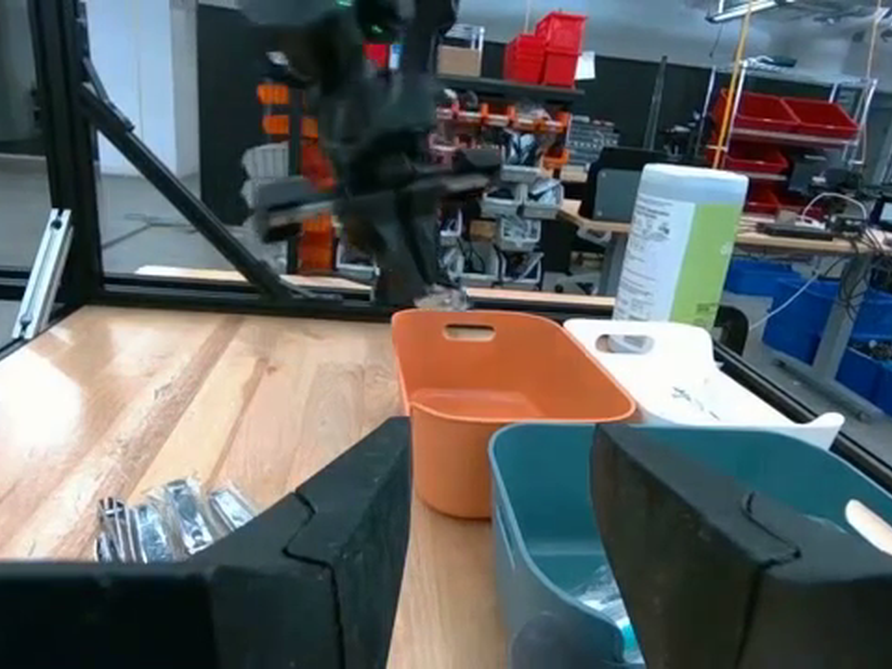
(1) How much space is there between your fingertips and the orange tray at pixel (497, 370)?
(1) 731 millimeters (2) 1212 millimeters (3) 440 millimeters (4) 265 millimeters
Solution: (3)
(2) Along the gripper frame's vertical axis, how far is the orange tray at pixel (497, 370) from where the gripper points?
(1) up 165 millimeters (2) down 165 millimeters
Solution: (2)
